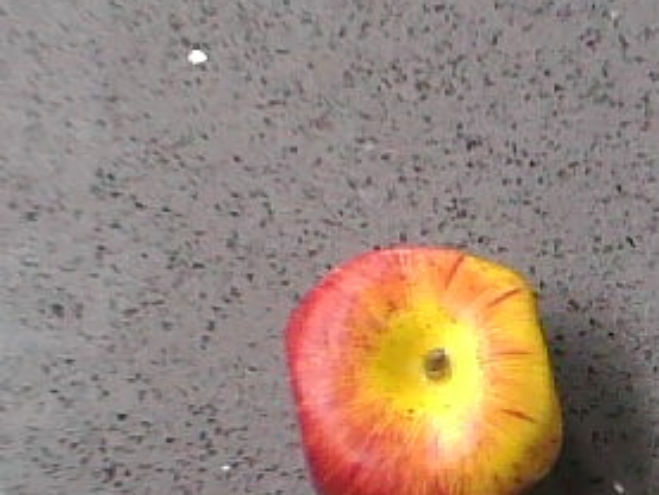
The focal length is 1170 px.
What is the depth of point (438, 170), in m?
0.358
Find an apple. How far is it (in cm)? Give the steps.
Pixel: (419, 355)
Opposite edges: (299, 412), (549, 365)
Apparent size = √((549 - 299)² + (412 - 365)²) = 254 px
Actual size ≈ 5.8 cm
Distance from the camera = focal length × actual size / apparent size = 1170 × 5.8 / 254 = 26.7 cm
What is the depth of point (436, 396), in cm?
26.9
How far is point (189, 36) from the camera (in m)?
0.380
